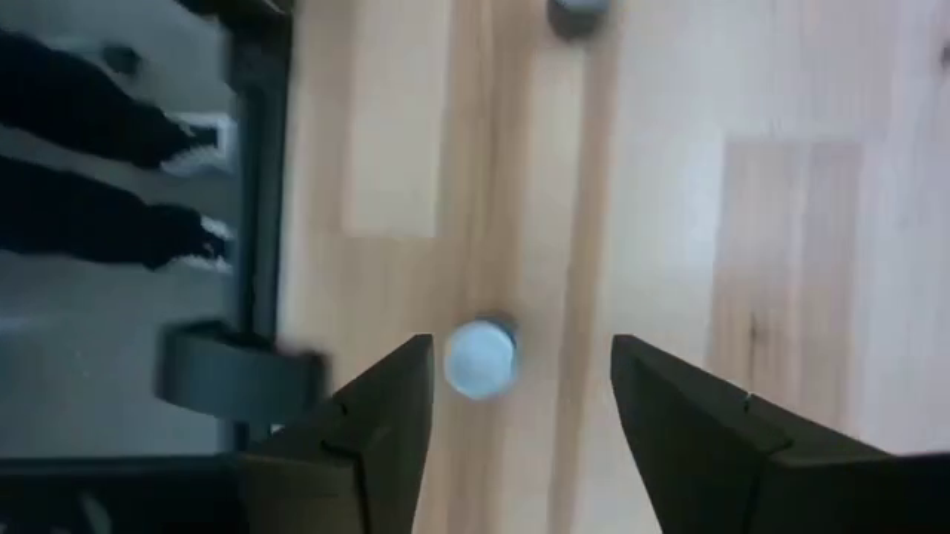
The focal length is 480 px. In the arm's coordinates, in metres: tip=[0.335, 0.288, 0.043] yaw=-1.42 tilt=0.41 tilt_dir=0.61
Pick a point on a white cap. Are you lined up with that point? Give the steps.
White cap: at (478, 358)
Going straight down, the gripper lands at: (537, 329)
Error right in the image ≈ -0.011 m
Error up in the image ≈ -0.002 m
Image right, in the arm's axes = (cos(yaw), sin(yaw)) = (cos(-1.42), sin(-1.42)) = (0.150, -0.989)
Image up, in the arm's axes = (-sin(yaw), cos(yaw)) = (0.989, 0.150)
Move = error right * image right + error up * image up = -0.011 * (0.150, -0.989) + (-0.002) * (0.989, 0.150) = (-0.004, 0.011) m
New position = tip + move = (0.335, 0.288) + (-0.004, 0.011) = (0.331, 0.299) m
Length of the move = sqrt((-0.004)^2 + 0.011^2) = 0.012 m
Lined up (within 0.02 m)? 0.012 < 0.02, so yes
